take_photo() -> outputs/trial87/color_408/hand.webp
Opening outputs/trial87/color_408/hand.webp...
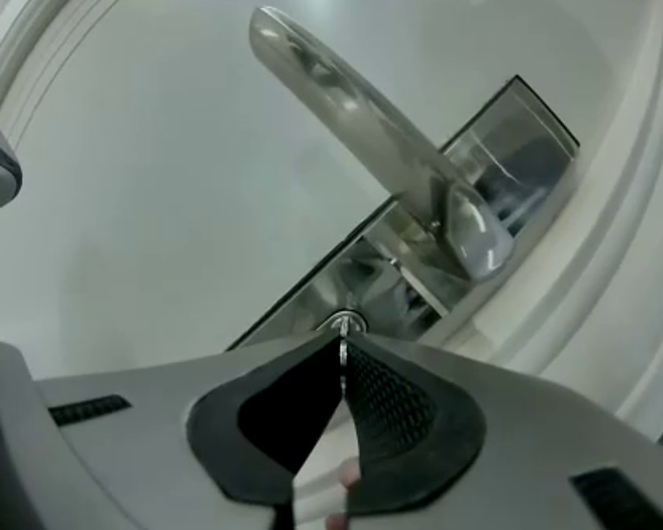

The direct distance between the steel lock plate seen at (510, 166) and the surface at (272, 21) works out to 0.148 m.
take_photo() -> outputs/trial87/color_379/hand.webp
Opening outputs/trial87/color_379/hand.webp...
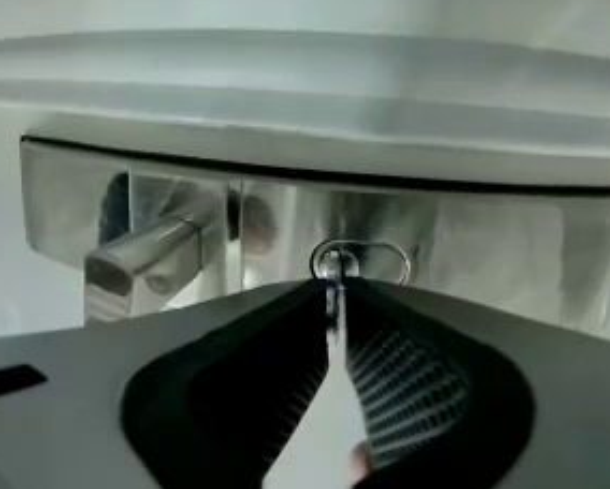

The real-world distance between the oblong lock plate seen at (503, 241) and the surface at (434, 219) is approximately 0.031 m.
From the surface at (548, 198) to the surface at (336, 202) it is 0.087 m.
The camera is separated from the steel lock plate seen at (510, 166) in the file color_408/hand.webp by 0.116 m.
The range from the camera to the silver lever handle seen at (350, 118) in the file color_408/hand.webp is 0.067 m.
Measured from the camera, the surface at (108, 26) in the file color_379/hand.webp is 0.093 m away.
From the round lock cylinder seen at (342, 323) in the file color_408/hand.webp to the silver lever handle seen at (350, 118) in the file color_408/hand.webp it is 0.103 m.
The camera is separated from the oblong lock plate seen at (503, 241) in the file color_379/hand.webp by 0.121 m.
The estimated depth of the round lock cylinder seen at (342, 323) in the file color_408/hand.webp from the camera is 0.133 m.
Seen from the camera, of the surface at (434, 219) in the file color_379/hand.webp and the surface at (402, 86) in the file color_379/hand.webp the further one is the surface at (434, 219) in the file color_379/hand.webp.
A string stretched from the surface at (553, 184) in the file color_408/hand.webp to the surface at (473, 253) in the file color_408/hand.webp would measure 0.114 m.
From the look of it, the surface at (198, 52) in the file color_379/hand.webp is 0.092 m from the camera.
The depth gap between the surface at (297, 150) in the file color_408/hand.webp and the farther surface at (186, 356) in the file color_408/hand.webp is 0.027 m.
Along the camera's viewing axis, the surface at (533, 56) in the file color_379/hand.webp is 0.070 m out.
